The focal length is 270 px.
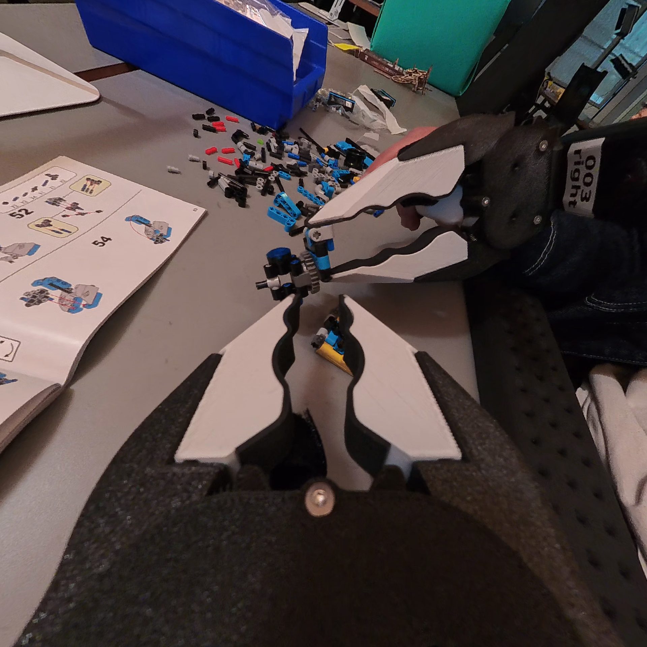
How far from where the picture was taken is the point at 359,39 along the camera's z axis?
3.388 feet

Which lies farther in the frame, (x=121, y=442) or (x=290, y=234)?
(x=290, y=234)

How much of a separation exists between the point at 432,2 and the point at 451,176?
124.3 cm

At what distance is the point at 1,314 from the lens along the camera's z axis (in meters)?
0.14

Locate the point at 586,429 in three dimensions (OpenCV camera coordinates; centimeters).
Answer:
(22.0, 8.9, 22.8)

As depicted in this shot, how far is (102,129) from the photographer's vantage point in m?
0.28

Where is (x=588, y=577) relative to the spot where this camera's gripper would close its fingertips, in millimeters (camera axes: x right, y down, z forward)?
(155, 163, 6)

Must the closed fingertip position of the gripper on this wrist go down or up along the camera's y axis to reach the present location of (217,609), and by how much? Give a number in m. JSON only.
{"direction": "down", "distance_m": 0.056}

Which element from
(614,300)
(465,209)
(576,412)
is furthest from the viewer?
(614,300)

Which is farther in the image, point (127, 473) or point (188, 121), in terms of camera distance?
point (188, 121)

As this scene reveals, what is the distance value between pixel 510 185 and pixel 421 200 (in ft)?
0.17

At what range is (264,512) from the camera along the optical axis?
0.05 metres

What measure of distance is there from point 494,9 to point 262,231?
1260 mm

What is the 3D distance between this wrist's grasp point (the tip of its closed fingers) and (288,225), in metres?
0.15

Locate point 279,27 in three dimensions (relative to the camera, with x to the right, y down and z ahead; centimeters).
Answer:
(-6.0, -40.9, 37.6)

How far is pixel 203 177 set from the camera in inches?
11.28

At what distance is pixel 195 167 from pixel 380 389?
32.0 centimetres

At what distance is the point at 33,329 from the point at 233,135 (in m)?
0.32

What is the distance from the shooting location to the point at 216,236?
0.24 m

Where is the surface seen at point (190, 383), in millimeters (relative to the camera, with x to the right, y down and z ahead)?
(-40, 18, 82)

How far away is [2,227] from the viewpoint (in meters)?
0.18

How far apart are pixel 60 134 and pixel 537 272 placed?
1.660ft

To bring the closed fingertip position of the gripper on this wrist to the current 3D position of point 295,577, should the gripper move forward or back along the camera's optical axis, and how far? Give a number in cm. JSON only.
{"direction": "back", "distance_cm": 11.0}

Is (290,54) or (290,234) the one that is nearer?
(290,234)

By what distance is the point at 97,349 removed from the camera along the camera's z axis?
6.41 inches

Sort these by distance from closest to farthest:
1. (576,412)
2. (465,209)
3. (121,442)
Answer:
1. (121,442)
2. (465,209)
3. (576,412)

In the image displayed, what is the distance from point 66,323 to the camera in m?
0.15
